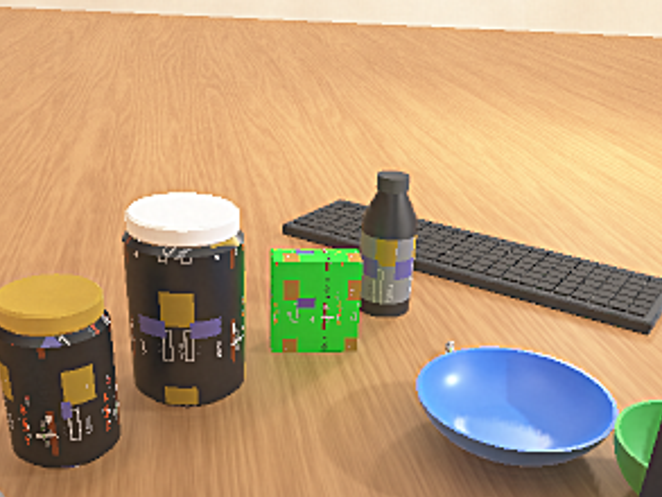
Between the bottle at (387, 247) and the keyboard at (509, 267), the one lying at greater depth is the keyboard.
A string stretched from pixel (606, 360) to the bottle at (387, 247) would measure twenty-two centimetres.
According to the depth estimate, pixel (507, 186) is one hundred twenty-one centimetres from the camera.
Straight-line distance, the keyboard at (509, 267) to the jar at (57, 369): fifty-two centimetres.
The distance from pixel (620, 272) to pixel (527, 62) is one hundred seventy-four centimetres.
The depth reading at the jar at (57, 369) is forty-nine centimetres.
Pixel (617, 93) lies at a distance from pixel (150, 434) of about one hundred seventy-nine centimetres.
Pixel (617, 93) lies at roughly two hundred four centimetres from the camera.
